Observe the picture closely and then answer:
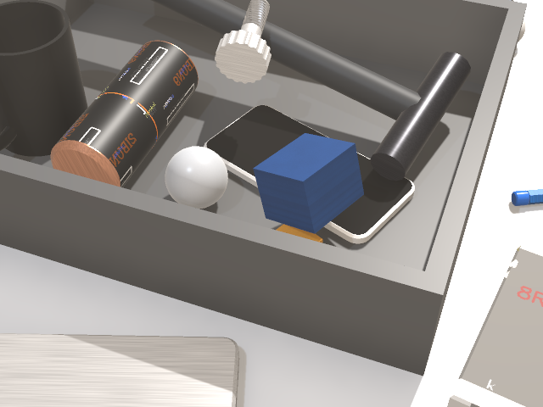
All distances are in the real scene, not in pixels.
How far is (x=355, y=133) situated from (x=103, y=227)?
222mm

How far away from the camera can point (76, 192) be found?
1.493 feet

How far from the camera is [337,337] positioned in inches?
18.03

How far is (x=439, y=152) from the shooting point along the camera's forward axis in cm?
58.6

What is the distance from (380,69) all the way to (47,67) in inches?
10.83

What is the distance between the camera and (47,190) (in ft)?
1.52

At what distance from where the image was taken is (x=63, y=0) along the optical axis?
2.290 ft

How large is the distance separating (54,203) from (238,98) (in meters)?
0.21

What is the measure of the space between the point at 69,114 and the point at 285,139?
16.0cm

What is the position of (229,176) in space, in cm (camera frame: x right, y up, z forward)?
(-3.0, 1.9, 56.8)

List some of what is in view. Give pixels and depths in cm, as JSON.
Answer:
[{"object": "bolt", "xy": [246, 47], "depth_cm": 54.1}, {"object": "block", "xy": [310, 181], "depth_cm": 46.6}]

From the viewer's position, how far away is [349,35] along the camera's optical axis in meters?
0.66

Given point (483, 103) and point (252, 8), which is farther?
point (252, 8)

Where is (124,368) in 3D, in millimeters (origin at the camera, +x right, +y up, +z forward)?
(-83, -93, 443)

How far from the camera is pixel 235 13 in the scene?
597 mm

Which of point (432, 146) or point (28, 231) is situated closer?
point (28, 231)

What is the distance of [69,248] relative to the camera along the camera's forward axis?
1.634ft

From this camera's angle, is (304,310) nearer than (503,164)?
Yes
